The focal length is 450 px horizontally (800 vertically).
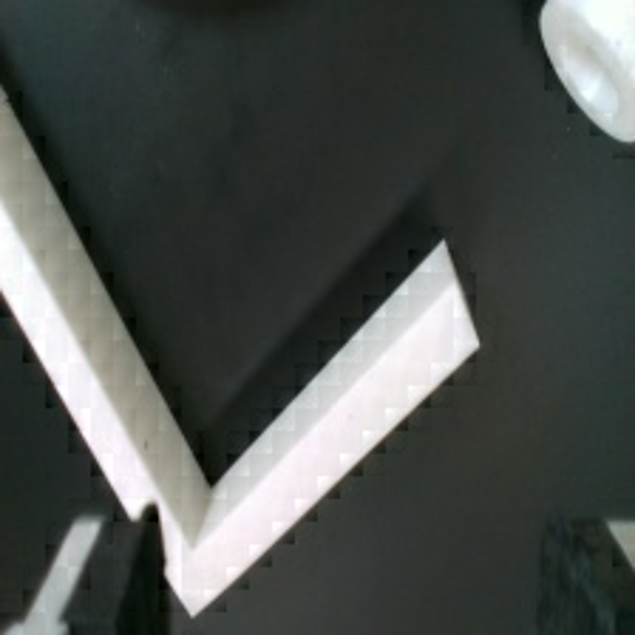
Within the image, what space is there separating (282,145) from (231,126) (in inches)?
0.94

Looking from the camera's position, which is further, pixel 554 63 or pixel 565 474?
pixel 565 474

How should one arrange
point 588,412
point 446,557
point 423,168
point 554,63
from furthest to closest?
1. point 446,557
2. point 588,412
3. point 423,168
4. point 554,63

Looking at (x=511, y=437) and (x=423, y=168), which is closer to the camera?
(x=423, y=168)

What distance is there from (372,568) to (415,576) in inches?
0.97

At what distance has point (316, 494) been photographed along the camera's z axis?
21.5 cm

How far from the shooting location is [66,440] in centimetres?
25.6

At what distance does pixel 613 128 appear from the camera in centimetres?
17.4

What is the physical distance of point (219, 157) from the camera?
0.21 meters

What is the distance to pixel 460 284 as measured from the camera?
0.711 ft

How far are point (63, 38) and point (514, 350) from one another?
0.747 feet

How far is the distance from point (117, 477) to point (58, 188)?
0.09 m

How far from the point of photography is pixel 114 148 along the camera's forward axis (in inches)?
8.34

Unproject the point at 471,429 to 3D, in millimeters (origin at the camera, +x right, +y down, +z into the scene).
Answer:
(79, 35, 235)

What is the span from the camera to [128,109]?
8.16 inches

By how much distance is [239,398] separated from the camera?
9.40 inches

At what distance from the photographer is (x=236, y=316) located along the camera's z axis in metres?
0.23

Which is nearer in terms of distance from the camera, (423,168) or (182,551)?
(423,168)

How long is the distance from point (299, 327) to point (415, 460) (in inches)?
2.99

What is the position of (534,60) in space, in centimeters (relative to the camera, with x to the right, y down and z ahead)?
(9.0, -6.0, 19.2)

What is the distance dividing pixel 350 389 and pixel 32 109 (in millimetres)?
166

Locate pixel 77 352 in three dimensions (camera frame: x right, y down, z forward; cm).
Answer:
(-11.4, 1.1, 21.0)

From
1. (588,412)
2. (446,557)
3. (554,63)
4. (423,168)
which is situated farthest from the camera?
(446,557)
